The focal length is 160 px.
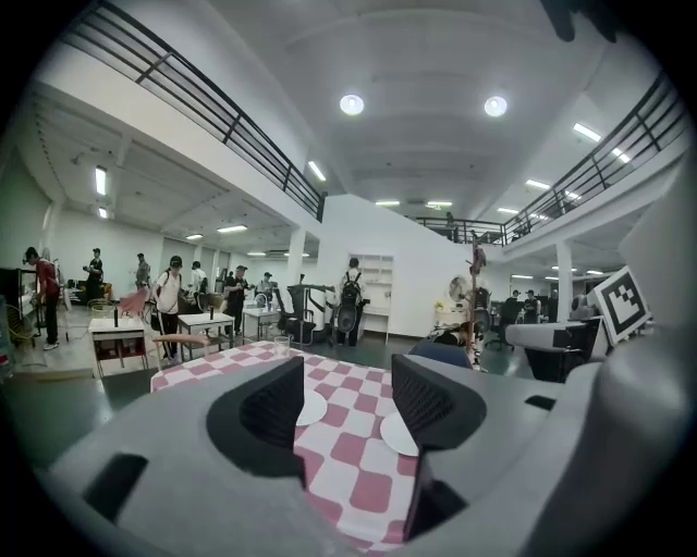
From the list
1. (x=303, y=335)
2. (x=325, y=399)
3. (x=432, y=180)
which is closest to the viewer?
(x=325, y=399)

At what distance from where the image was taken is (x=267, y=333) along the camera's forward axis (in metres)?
3.14

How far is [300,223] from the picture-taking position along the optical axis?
348.5 cm

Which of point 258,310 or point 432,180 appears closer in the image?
point 258,310

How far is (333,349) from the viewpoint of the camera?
2.67m

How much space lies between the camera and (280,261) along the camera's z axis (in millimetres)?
5895

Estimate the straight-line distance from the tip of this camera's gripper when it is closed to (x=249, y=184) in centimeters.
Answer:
288.9

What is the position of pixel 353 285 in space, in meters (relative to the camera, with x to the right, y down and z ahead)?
(0.081, 0.139, 2.707)

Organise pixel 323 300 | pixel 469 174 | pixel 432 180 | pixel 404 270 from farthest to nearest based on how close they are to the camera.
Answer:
pixel 432 180
pixel 469 174
pixel 404 270
pixel 323 300

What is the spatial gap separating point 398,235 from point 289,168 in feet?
9.63

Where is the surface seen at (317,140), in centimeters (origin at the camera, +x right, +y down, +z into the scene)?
(-84.8, -374.5, 369.8)

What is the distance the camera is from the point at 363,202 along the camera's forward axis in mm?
4155

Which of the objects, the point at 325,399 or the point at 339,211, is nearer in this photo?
the point at 325,399

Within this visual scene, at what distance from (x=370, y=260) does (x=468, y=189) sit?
234.88 inches

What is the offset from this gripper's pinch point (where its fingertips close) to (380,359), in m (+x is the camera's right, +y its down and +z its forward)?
(0.497, 1.247, 2.293)

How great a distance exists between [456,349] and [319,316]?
8.106 ft

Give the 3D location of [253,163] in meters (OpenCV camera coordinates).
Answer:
(-1.654, -1.979, 2.283)

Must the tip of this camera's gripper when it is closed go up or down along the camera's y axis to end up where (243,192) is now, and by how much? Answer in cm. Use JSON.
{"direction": "up", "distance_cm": 133.2}

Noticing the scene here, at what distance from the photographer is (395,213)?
390.1 centimetres

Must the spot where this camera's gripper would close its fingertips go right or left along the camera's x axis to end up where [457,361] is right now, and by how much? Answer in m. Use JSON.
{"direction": "right", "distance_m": 0.559}

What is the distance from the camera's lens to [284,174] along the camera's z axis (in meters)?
3.02

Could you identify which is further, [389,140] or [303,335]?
[389,140]

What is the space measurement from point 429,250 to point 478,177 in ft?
15.18

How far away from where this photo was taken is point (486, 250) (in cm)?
419.3

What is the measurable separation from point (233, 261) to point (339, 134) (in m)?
5.58

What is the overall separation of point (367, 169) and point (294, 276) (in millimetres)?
5153

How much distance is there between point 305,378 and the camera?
53.6 cm
